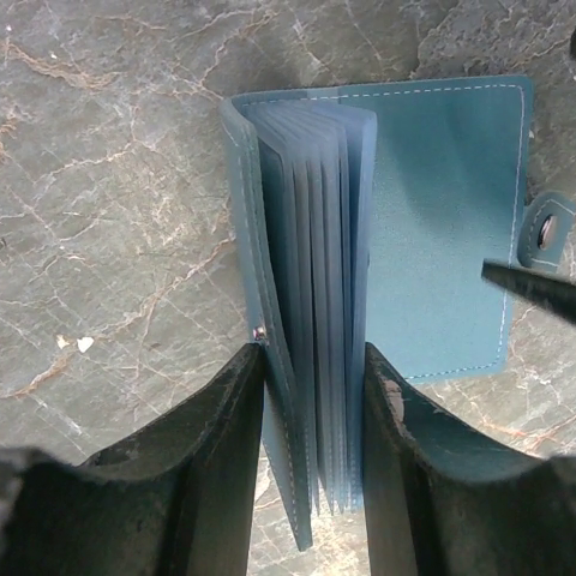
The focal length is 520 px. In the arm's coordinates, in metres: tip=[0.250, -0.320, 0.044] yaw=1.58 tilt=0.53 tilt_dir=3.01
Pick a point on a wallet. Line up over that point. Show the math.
Wallet: pixel (406, 213)
Where the gripper would land: (307, 354)
Offset right in the image: about 0.034 m
Offset up in the image: about 0.035 m
Image right, in the arm's axes = (cos(yaw), sin(yaw)) = (cos(1.58), sin(1.58)) = (-0.009, 1.000)
Image up, in the arm's axes = (-sin(yaw), cos(yaw)) = (-1.000, -0.009)
Move = offset right * image right + offset up * image up = 0.034 * (-0.009, 1.000) + 0.035 * (-1.000, -0.009) = (-0.035, 0.034) m
Goal = tip + move = (0.250, -0.320) + (-0.035, 0.034) = (0.215, -0.286) m
Distance to move = sqrt((-0.035)^2 + 0.034^2) = 0.049 m
Lined up before the move (within 0.02 m)? 0.049 >= 0.02, so no
